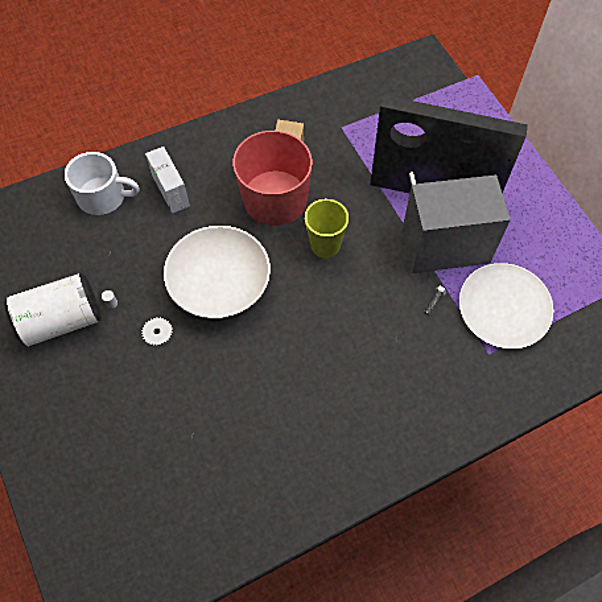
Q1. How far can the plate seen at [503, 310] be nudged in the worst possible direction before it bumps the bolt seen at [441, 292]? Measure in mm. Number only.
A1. 21

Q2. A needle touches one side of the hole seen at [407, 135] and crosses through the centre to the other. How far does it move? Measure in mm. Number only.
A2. 54

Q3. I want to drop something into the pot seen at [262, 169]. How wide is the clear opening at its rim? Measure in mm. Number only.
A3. 113

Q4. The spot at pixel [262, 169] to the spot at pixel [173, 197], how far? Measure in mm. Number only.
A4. 153

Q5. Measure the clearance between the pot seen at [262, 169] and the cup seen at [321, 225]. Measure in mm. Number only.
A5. 29

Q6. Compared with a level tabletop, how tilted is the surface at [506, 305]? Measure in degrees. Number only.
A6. 0

